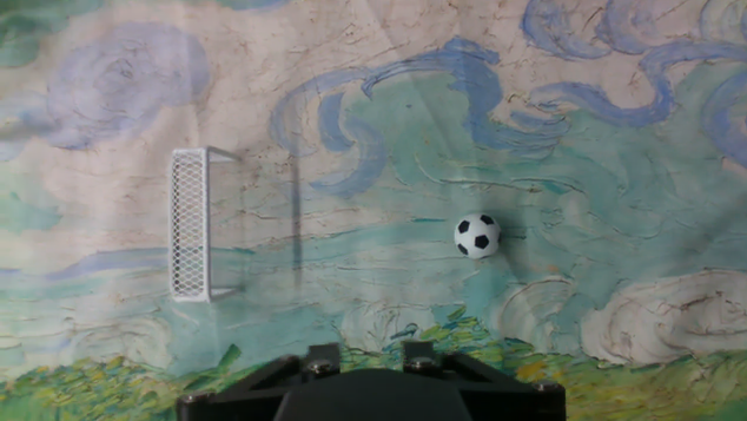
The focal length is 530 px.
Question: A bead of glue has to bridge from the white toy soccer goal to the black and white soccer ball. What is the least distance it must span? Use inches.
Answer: 6in

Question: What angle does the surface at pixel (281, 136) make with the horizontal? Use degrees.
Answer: 0 degrees

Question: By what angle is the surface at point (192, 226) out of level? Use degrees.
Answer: 7 degrees

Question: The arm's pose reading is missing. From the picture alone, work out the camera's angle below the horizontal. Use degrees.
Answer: 83 degrees

